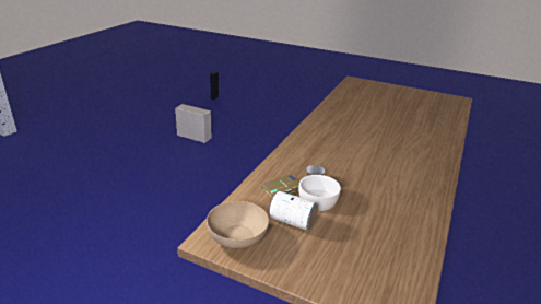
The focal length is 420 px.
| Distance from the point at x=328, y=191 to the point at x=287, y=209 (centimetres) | 20.7 |
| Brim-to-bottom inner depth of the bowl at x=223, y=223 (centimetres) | 5.2 |
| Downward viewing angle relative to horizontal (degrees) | 29 |
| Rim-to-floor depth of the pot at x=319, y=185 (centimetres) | 4.4 |
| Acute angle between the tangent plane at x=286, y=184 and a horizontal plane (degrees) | 2 |
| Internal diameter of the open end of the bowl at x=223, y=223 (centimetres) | 14.8 |
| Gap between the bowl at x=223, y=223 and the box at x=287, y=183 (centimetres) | 11.7 |
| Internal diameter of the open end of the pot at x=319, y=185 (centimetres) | 10.6 |
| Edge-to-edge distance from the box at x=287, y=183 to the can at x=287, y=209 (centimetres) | 4.3 |
